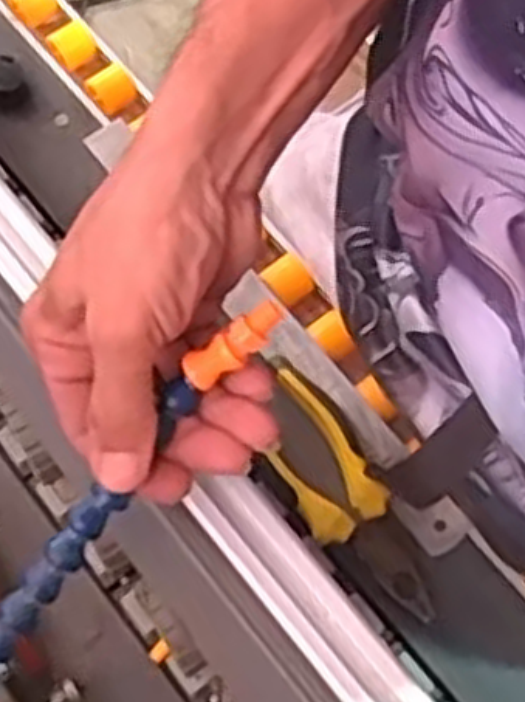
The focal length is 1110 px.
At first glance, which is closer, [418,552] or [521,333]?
[521,333]

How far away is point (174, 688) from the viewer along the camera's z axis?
59.5 cm

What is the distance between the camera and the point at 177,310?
1.320 ft

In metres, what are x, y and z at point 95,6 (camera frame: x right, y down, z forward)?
(-0.252, -0.514, 1.611)

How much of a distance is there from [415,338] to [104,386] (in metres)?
0.170

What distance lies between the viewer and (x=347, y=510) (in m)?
0.603

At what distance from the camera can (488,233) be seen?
1.258ft

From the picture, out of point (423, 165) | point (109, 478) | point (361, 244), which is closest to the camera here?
point (423, 165)

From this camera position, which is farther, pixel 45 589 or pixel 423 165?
pixel 45 589

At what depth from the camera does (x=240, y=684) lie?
49.8cm

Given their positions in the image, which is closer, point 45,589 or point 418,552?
point 45,589

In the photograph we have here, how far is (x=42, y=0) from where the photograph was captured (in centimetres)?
73.5

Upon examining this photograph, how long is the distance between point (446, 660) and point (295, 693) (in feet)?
0.435

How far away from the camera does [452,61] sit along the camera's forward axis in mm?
330

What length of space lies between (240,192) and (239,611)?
18.5 cm

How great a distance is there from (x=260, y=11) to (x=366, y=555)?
12.08 inches

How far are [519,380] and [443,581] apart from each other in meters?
0.241

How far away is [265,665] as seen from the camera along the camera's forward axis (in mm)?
492

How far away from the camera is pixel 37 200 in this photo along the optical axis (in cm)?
69.4

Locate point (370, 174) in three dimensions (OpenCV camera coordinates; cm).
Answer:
(5.8, -9.4, 58.0)

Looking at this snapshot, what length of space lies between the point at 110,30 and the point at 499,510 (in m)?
1.219

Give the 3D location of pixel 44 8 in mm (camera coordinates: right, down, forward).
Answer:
(-150, -233, 734)

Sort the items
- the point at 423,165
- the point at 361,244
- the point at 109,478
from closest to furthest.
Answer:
the point at 423,165 → the point at 109,478 → the point at 361,244
